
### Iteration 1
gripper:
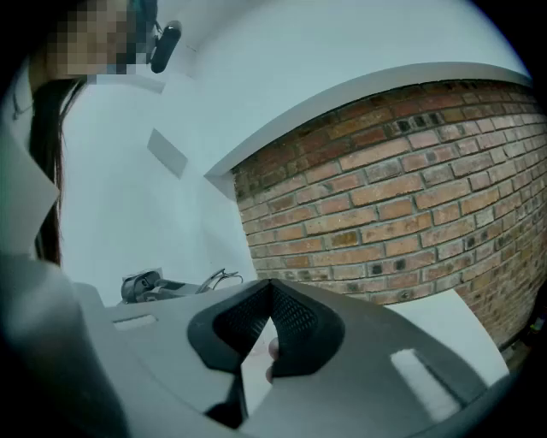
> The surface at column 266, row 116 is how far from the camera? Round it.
About 0.32 m
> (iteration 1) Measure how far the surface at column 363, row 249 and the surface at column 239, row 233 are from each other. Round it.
About 0.51 m

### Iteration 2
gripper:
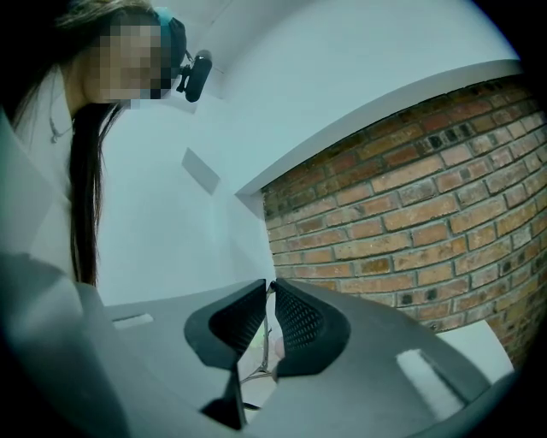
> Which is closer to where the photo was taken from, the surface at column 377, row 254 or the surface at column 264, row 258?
The surface at column 377, row 254
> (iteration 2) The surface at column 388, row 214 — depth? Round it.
About 0.30 m
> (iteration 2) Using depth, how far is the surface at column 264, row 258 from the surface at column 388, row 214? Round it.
About 0.51 m
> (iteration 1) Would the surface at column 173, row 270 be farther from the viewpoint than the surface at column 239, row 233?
No
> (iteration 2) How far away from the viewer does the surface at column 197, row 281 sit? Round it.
About 0.41 m
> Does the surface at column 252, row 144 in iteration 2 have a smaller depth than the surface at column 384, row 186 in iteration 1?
No
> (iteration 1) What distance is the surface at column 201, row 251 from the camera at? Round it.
About 0.46 m
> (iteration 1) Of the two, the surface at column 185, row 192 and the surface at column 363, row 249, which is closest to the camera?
The surface at column 363, row 249
